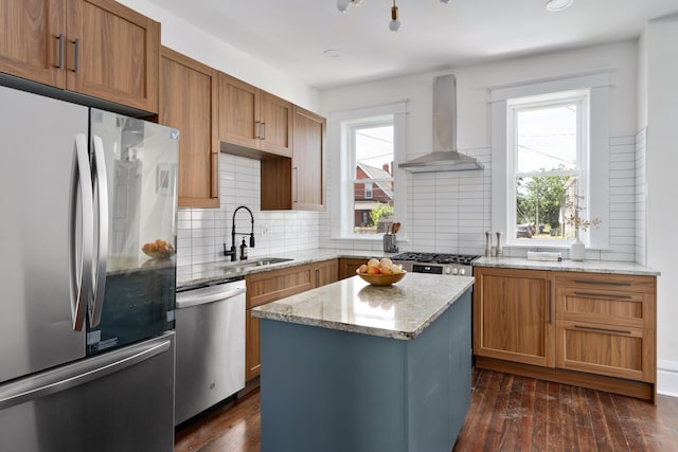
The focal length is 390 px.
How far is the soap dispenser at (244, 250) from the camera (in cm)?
351.4
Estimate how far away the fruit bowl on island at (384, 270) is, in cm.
212.5
